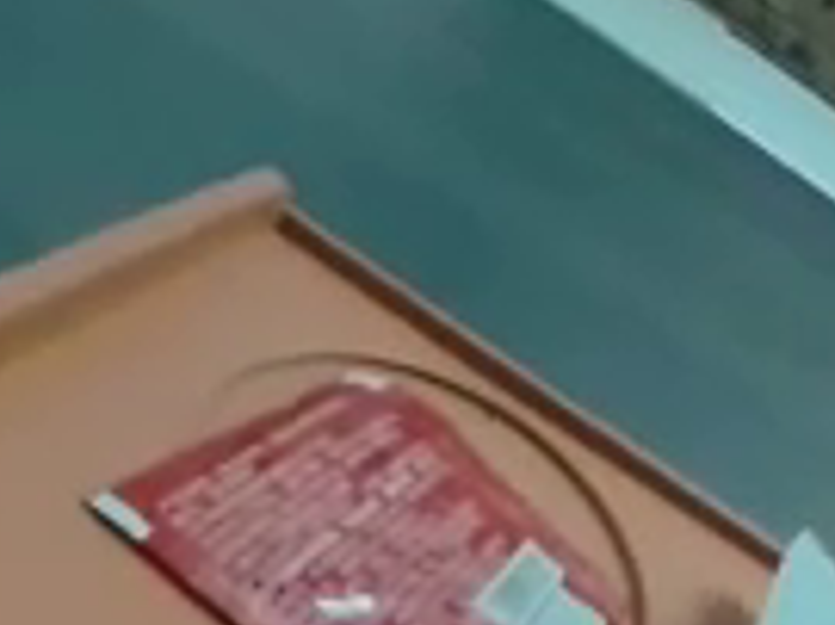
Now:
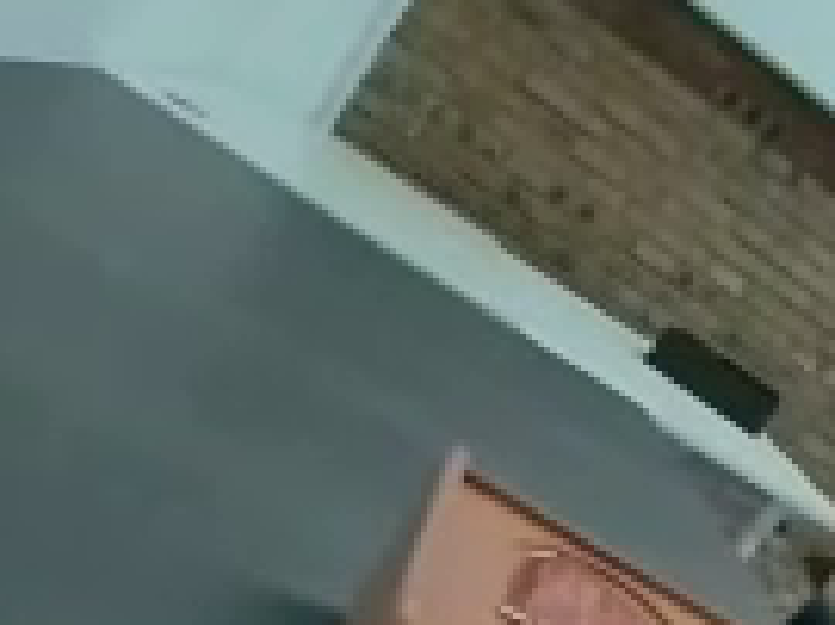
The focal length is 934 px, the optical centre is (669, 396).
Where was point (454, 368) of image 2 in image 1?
[606, 142]
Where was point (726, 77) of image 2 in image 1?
out of view
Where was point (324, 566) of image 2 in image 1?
hidden
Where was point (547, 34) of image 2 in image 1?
out of view
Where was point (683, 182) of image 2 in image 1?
out of view
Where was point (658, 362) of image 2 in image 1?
out of view
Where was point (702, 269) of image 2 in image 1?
out of view
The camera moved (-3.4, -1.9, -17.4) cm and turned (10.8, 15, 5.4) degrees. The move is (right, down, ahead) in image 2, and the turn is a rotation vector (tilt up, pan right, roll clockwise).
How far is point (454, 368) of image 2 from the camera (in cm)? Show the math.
Match in image 1: (606, 142)
Lens distortion: small
With the camera's turn undone = (606, 142) rotated by (-10.8, -15, -5.4) degrees = (340, 335)
Shift in x = 340 - 454 = -114 px
Pixels from centre = 340 - 669 = -329 px
Depth = (focal length * move right - pixels from centre * move ahead) / shift = (934 * (-3.4) - (-329) * (-17.4)) / (-114) = (-3175.6 - 5724.6) / (-114) = -8900.2 / (-114) = 78.1 cm
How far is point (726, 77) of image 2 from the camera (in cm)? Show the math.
Match in image 1: out of view, so can't triangulate
Estimated depth: about 198.7 cm
